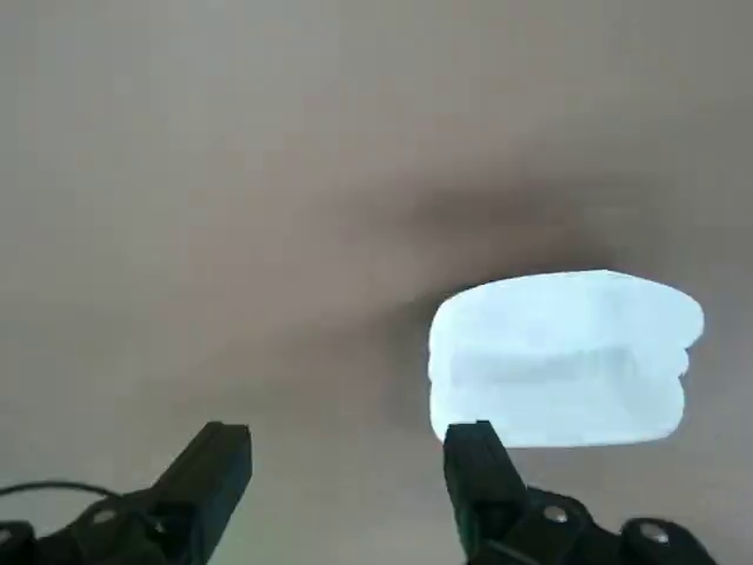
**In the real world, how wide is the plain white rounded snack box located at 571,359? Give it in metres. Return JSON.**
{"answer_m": 0.149}

